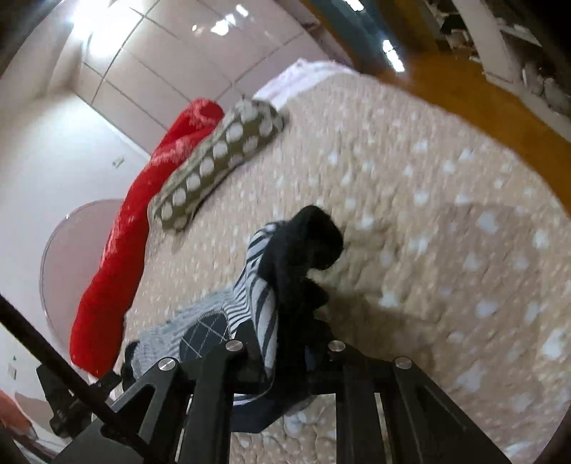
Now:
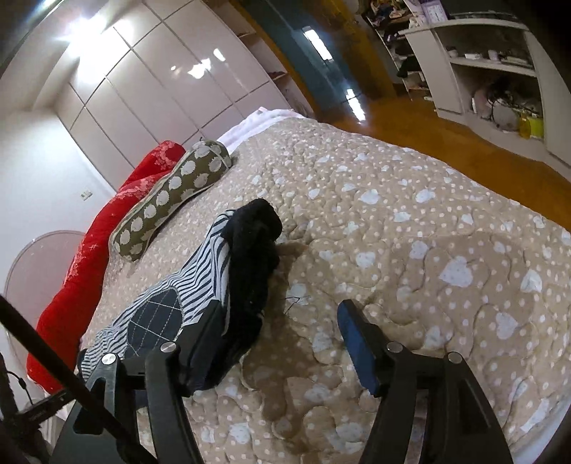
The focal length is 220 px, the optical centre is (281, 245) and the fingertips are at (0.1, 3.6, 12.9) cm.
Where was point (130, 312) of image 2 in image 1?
[181, 329]
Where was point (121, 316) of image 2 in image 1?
[172, 328]
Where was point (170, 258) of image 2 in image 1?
[227, 243]
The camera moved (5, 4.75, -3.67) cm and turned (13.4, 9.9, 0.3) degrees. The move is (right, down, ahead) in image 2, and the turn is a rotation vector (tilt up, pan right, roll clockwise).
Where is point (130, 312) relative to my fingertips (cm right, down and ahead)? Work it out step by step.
Same point in image 1: (181, 329)
Lens distortion: too large to triangulate
Estimated depth ≈ 20.6 cm
Right of the camera ≈ -18.0 cm
Down from the camera ≈ 8.0 cm
Offset = (right, down, depth) - fingertips = (-18.0, 8.0, 20.6) - (0.1, 3.6, 12.9) = (-18.1, 4.4, 7.7) cm
Between the fingers? no
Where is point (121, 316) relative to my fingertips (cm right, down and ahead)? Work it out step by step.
Same point in image 1: (172, 328)
Lens distortion: too large to triangulate
Estimated depth ≈ 21.4 cm
Right of the camera ≈ -20.4 cm
Down from the camera ≈ 9.1 cm
Offset = (right, down, depth) - fingertips = (-20.4, 9.1, 21.4) - (0.1, 3.6, 12.9) = (-20.5, 5.5, 8.5) cm
Between the fingers? no
